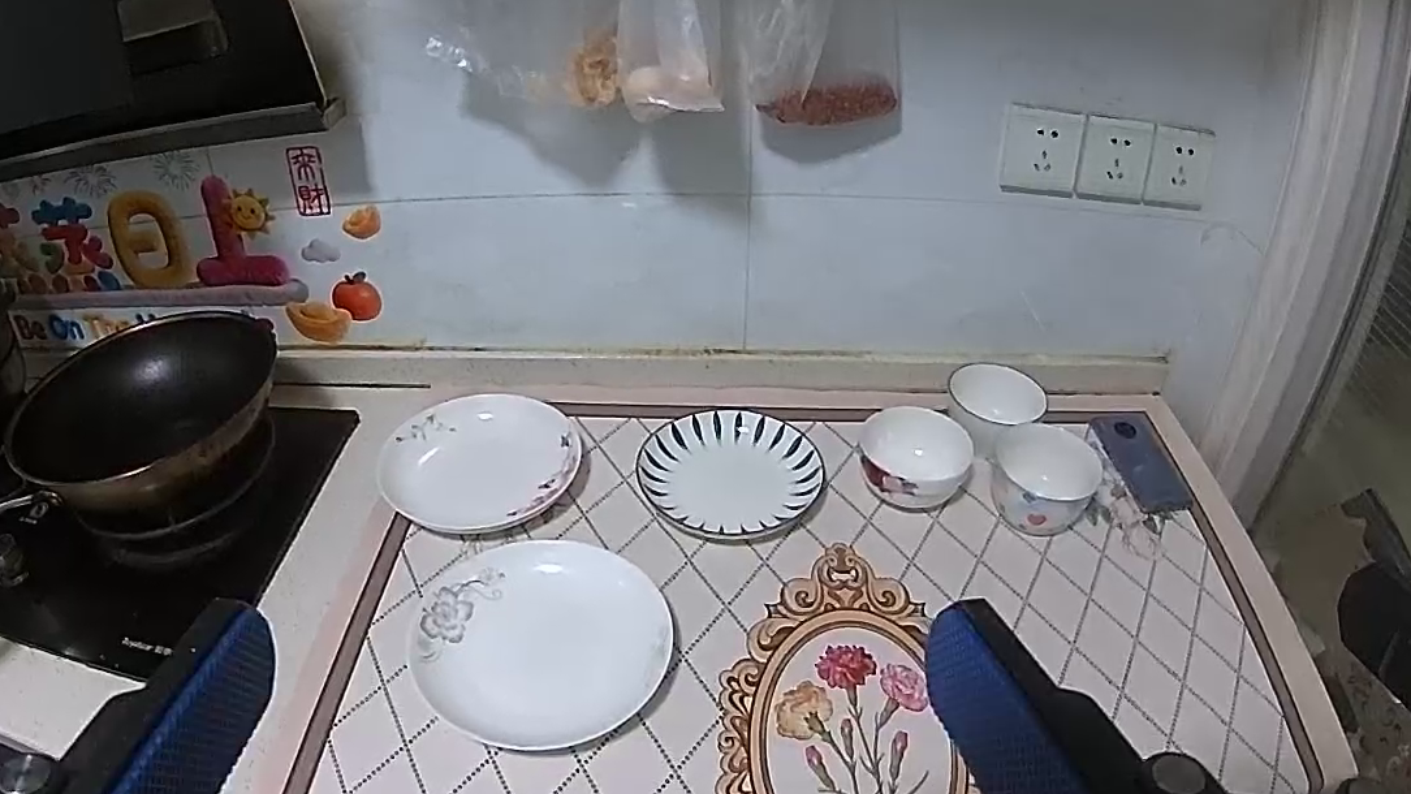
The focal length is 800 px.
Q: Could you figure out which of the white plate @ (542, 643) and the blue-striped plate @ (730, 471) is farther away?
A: the blue-striped plate
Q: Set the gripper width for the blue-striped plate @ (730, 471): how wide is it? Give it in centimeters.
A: 19.3 cm
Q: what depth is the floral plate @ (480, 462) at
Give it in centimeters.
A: 82.3 cm
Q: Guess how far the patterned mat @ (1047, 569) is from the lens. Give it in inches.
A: 25.0 in
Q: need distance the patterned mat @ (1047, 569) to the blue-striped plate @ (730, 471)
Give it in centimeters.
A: 33.0 cm
